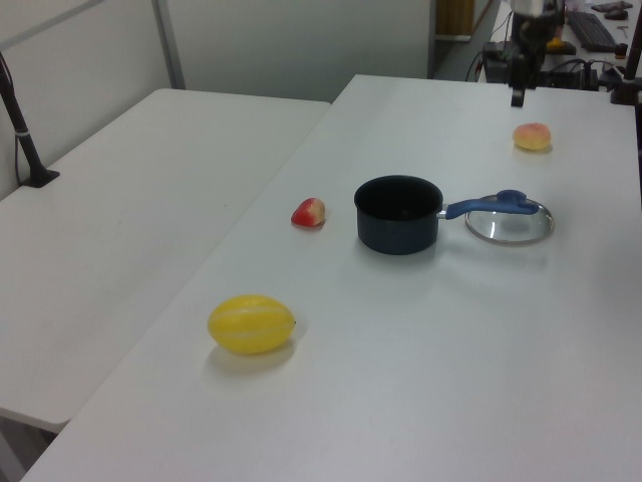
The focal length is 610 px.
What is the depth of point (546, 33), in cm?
107.6
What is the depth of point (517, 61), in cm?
108.5
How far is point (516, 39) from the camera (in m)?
1.101
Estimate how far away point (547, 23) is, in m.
1.065
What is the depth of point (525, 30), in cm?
107.9
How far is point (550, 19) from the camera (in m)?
1.064
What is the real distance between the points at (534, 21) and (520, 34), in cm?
3.3
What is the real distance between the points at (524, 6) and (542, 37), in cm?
6.6
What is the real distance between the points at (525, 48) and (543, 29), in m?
0.043
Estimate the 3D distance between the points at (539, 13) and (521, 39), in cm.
5.6
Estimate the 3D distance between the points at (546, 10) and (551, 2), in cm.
1.4
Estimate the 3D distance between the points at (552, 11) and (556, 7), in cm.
0.9
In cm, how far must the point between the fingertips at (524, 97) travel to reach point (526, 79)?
7.4
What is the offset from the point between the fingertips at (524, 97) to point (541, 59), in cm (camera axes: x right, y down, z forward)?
2.1, -6.4, -3.4
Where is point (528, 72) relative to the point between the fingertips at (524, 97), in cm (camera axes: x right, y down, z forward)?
-1.6, -2.9, -7.0
